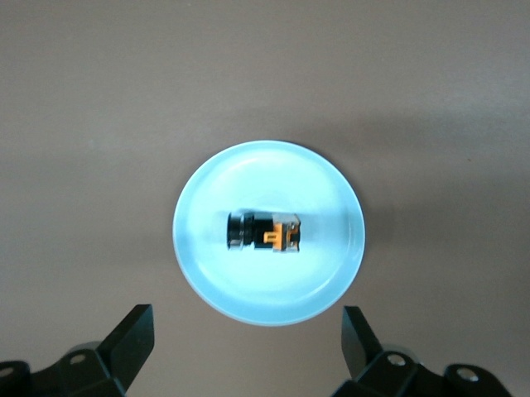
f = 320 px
Q1. Compute the distance between the fingertips and the light blue plate near (260, 287).
A1. around 6.8 inches

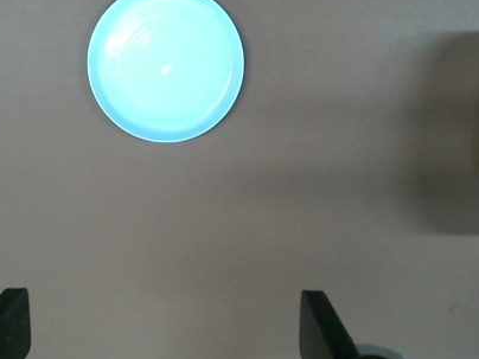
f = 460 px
Q2. Compute the distance between the fingertips and the light blue plate near (164, 59).
A2. around 16.6 inches

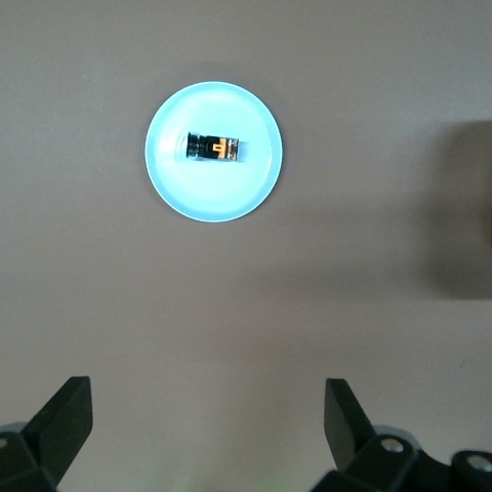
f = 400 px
Q3. Compute the distance between the fingertips and the light blue plate near (205, 190).
A3. around 16.6 inches

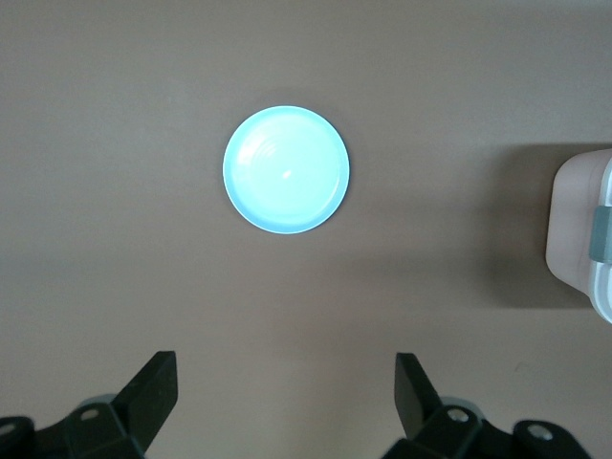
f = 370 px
Q4. Compute the distance between the fingertips and the light blue plate near (285, 162).
A4. around 16.7 inches

